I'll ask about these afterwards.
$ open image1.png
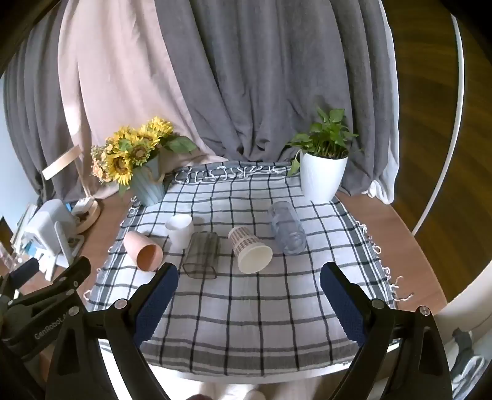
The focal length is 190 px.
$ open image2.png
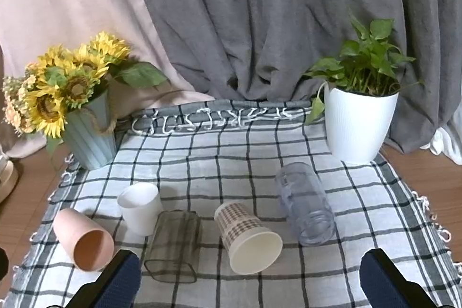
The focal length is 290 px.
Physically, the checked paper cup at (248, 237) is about 10.2 centimetres in length.
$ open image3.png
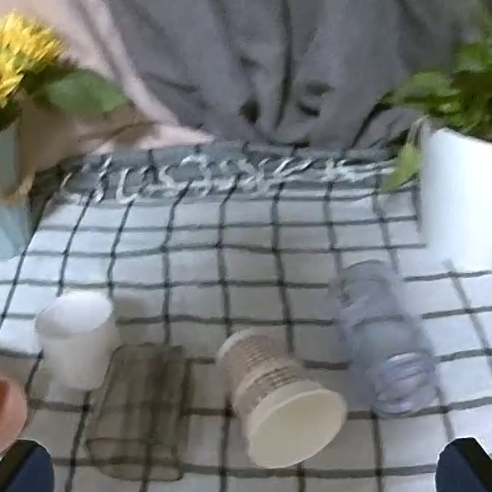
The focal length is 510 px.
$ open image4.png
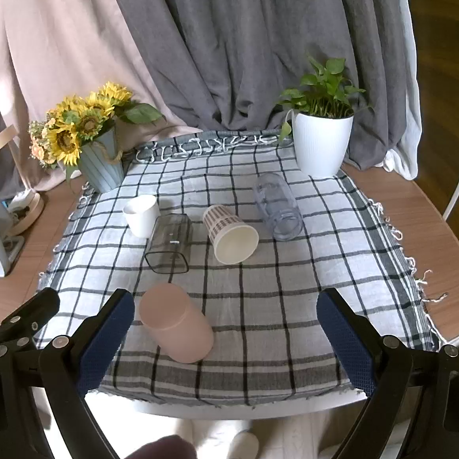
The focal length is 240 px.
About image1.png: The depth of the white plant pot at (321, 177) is 47.6 centimetres.
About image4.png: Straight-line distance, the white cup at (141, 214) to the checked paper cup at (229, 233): 16.6 centimetres.
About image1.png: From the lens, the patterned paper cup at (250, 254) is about 35.1 centimetres away.
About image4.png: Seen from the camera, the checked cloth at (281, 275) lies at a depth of 36.2 centimetres.
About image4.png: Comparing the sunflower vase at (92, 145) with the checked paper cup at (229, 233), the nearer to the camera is the checked paper cup.
